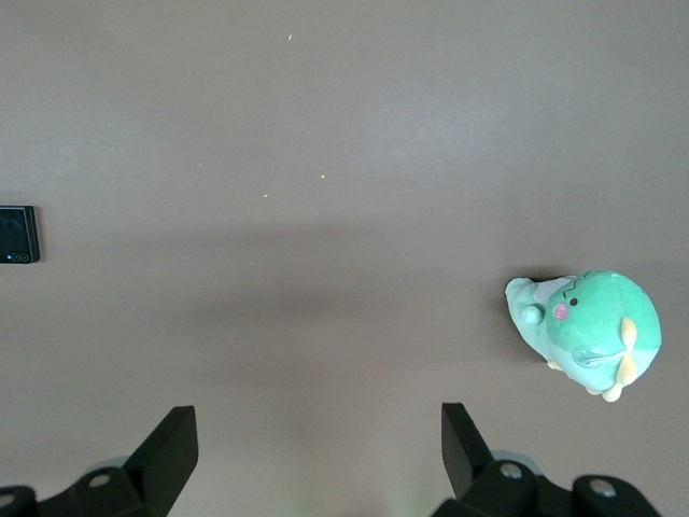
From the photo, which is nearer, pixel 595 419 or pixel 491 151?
pixel 491 151

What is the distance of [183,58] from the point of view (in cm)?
54.0

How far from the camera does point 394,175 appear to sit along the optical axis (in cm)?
55.1

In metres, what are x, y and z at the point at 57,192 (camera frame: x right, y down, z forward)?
(-0.415, -0.097, 0.591)

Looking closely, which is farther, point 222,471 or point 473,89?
point 222,471

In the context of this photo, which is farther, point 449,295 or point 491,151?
point 449,295

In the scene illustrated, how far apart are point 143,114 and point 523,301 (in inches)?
21.83

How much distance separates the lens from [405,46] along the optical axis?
517 millimetres

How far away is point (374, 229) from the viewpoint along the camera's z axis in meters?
0.569

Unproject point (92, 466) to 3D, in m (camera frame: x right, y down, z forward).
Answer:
(-0.423, 0.343, 0.685)

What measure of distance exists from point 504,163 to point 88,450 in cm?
78.0

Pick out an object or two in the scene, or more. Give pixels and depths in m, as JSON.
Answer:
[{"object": "green plush toy", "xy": [586, 331], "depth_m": 0.409}]

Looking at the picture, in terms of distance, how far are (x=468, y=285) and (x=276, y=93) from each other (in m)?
0.364

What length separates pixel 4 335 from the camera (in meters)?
0.646

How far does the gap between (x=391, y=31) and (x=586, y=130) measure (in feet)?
0.903

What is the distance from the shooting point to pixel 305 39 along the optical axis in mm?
524

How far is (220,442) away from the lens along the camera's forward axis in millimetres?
657

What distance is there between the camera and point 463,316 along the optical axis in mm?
584
